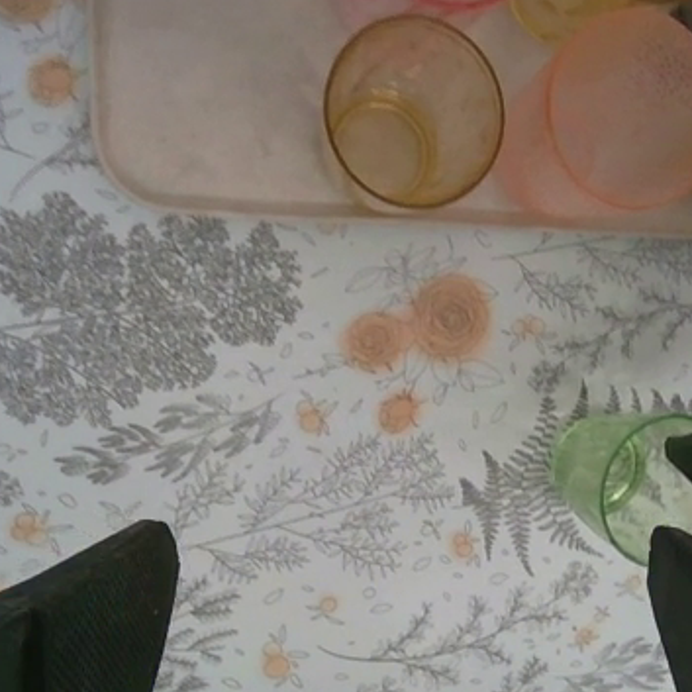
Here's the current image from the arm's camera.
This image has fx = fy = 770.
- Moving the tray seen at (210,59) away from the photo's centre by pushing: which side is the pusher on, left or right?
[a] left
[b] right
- b
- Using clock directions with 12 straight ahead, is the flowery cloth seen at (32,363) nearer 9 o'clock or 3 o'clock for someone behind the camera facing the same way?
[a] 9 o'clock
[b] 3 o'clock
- a
